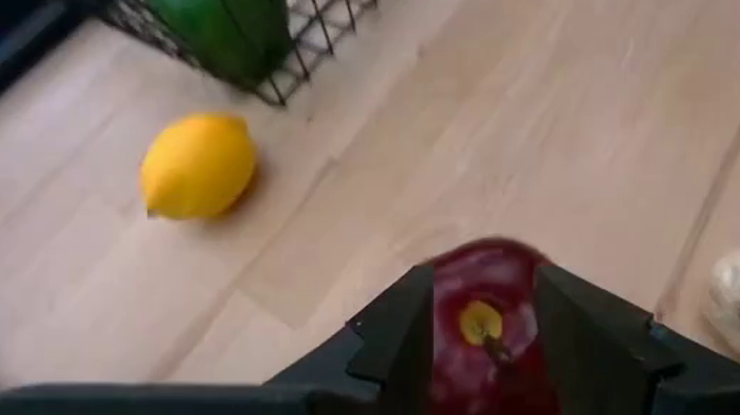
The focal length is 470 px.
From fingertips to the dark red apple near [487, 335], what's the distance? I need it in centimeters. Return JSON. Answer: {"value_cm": 3.5}
